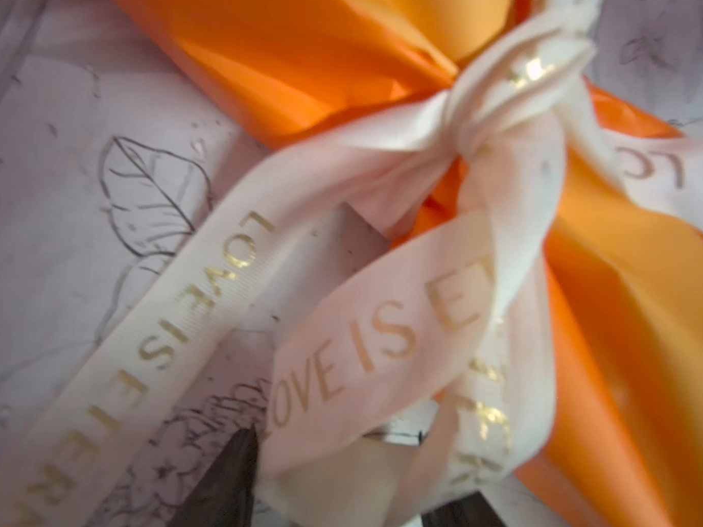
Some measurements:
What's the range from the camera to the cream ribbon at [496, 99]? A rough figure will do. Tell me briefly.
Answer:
Relative to the camera, the cream ribbon at [496, 99] sits at a depth of 7 centimeters.
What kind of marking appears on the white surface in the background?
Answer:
Dark line drawings of leaves
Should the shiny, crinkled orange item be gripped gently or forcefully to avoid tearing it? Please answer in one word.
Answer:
Gently
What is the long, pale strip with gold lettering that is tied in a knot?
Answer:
It is a cream-coloured ribbon.
